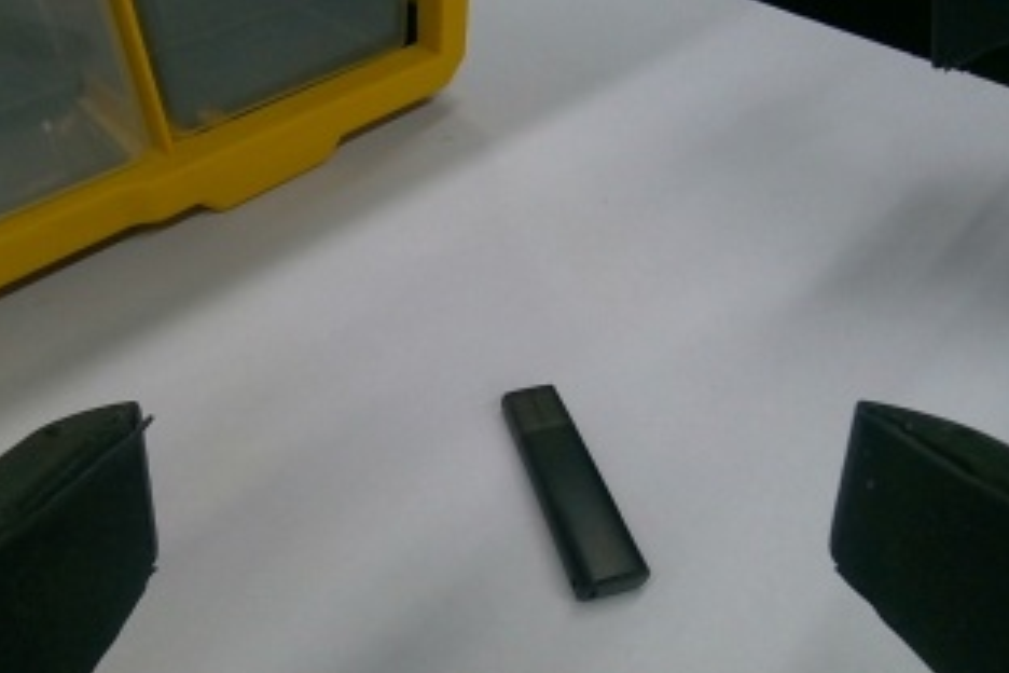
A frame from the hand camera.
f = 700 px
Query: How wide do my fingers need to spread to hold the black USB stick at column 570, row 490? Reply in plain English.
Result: Something like 1.7 cm.
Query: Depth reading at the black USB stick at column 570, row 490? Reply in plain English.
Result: 17.7 cm.
